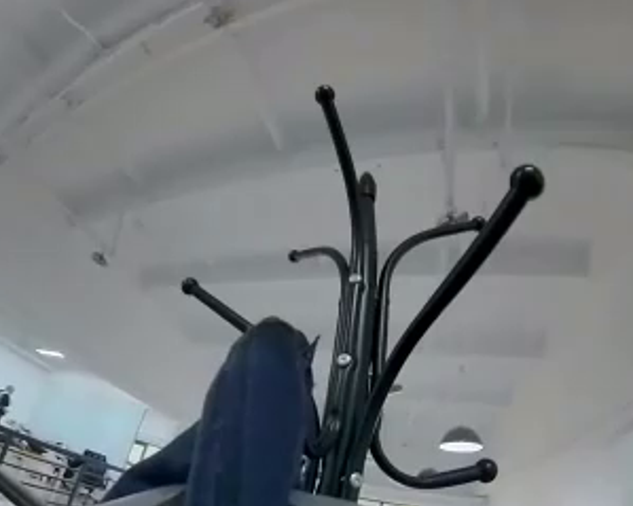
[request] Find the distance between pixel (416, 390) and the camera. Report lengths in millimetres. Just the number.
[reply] 4957
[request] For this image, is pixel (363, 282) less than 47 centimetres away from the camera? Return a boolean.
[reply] true
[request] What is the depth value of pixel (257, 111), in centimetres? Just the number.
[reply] 250.2
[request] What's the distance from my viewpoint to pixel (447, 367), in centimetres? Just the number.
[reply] 445.5
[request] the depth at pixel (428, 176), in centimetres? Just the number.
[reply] 278.4
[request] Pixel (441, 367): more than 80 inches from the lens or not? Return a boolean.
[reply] true
